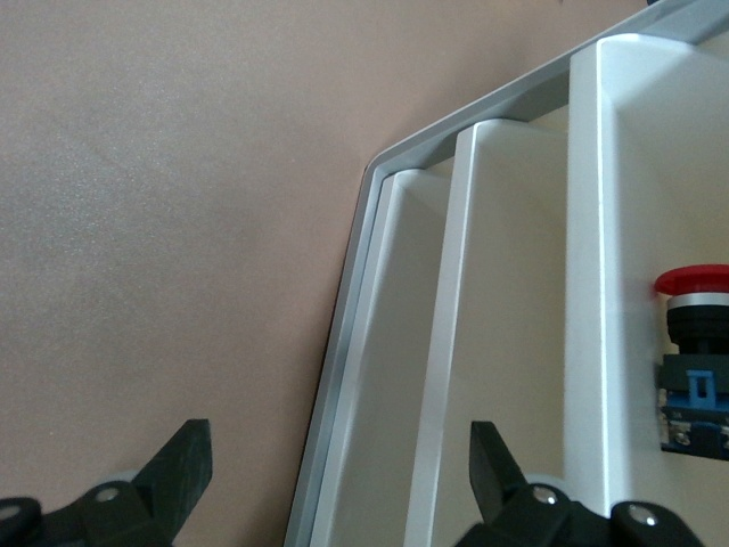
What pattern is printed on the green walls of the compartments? The walls are plain white, not green.
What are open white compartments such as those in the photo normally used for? Storing and sorting small items.
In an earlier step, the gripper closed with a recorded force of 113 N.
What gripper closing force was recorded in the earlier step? 113 N.
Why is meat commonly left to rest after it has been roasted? Resting helps the meat retain its juices when it is carved.
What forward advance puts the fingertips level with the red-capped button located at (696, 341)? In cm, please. 1.5 centimeters
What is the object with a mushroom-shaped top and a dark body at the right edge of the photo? It is a push-button switch, of the kind used for emergency stops.
